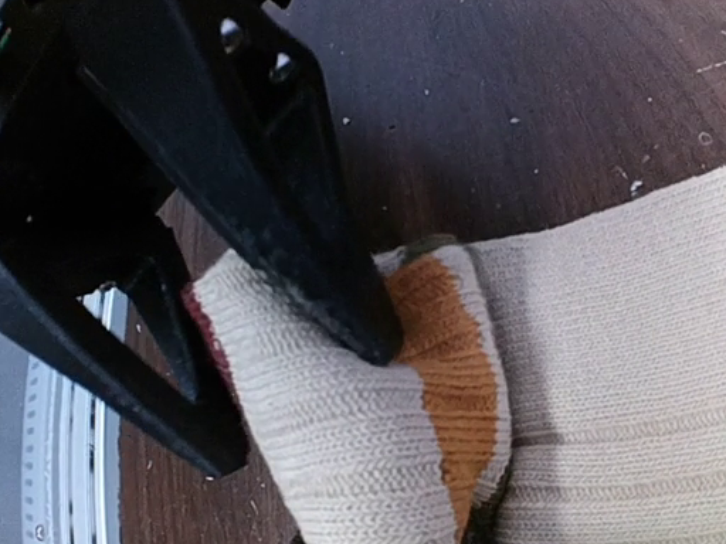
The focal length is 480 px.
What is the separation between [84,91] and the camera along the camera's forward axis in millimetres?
77

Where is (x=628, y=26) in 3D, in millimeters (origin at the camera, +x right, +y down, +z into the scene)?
(71, -67, 105)

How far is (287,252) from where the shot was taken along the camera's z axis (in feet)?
0.23

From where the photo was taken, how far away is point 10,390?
29.4 centimetres

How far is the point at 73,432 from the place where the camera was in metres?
0.21

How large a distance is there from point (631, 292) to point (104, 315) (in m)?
0.23

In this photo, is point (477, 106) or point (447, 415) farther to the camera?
point (477, 106)

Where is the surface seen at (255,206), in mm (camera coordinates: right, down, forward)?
(-15, -9, 68)

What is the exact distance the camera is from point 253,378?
0.251 ft

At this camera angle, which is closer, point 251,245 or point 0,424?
point 251,245

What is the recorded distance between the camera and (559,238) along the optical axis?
0.331 ft

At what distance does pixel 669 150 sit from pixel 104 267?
0.14 m

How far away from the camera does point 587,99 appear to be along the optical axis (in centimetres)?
10.7

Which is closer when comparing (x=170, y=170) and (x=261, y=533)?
(x=170, y=170)

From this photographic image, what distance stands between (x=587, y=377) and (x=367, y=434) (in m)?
0.05

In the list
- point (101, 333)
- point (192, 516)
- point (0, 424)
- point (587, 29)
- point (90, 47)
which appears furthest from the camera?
point (0, 424)

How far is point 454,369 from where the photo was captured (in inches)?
3.13

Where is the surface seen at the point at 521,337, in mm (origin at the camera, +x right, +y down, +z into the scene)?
(34, 14, 99)

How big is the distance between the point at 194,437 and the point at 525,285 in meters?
0.08

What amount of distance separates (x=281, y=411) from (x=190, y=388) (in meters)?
0.04

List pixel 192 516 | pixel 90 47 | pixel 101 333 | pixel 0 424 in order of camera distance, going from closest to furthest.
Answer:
pixel 90 47
pixel 101 333
pixel 192 516
pixel 0 424

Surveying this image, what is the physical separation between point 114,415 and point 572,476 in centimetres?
19.3

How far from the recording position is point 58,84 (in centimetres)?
7.1
